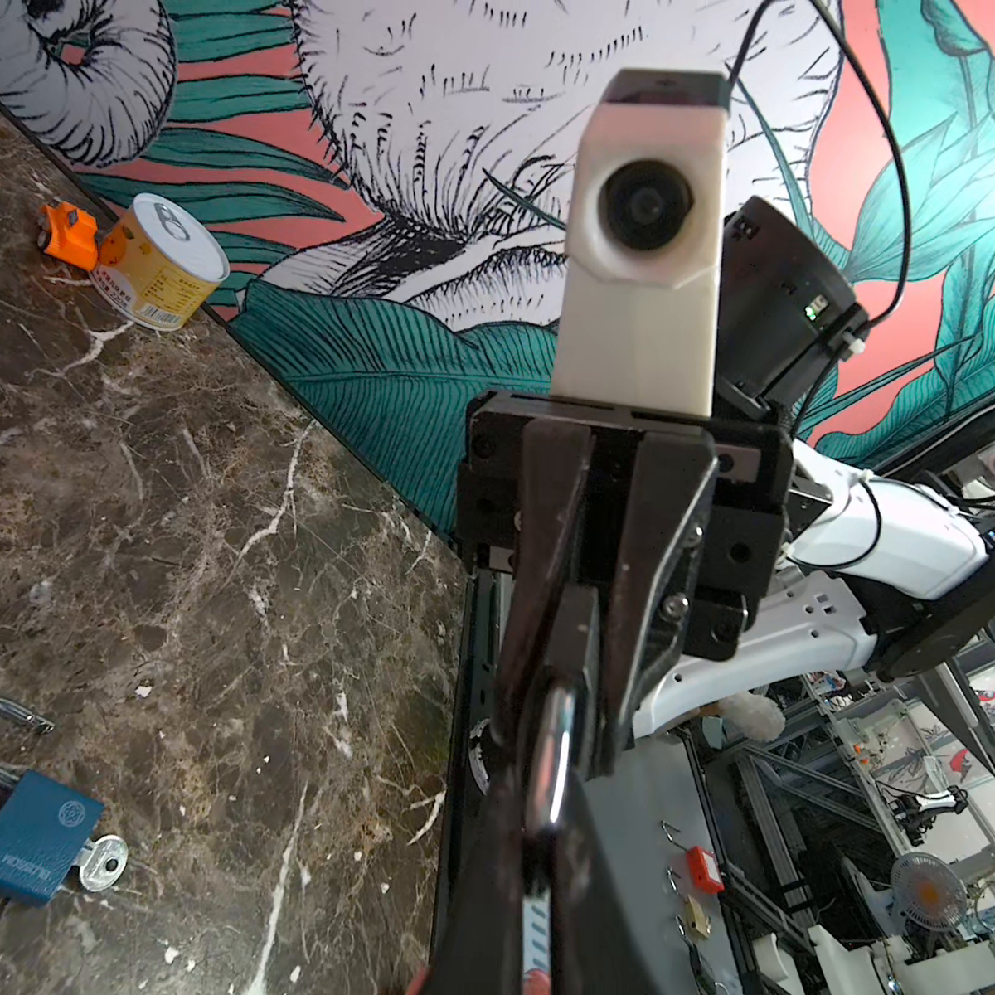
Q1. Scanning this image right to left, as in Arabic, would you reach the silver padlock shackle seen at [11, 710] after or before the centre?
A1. After

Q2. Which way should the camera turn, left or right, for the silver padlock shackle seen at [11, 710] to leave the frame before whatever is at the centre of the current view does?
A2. Right

